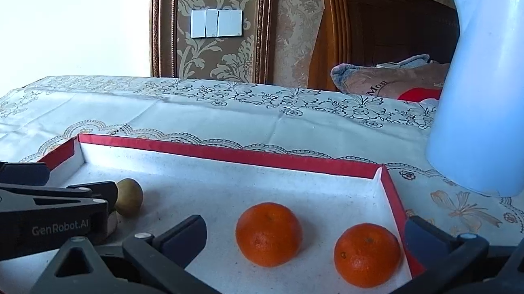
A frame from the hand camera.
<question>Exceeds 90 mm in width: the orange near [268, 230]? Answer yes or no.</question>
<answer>No.</answer>
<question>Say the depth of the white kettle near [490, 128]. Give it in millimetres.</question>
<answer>278 mm.</answer>
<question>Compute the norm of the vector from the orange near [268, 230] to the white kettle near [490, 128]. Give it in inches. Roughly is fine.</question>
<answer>10 in.</answer>
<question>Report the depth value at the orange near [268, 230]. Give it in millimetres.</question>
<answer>176 mm.</answer>
